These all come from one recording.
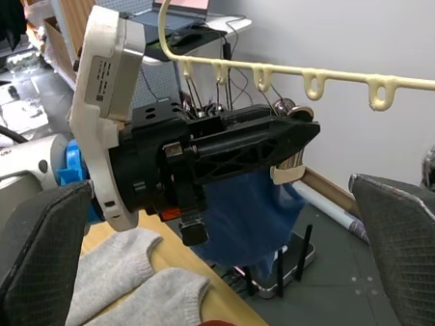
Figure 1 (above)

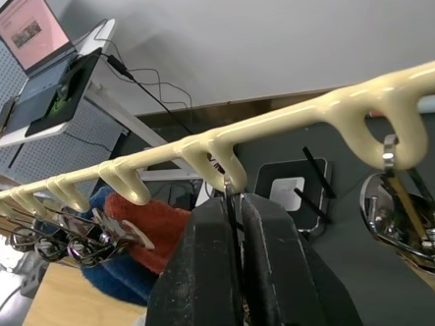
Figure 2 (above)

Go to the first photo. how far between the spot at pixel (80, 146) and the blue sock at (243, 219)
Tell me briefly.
About 12.7 cm apart.
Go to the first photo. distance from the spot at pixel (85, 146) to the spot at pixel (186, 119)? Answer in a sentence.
It's about 5.5 cm.
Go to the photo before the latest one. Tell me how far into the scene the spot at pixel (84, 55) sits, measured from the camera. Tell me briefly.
Approximately 15.1 cm.
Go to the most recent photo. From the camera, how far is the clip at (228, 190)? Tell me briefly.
Estimated at 9.7 cm.
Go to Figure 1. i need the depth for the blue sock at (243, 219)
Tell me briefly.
Looks like 25.9 cm.
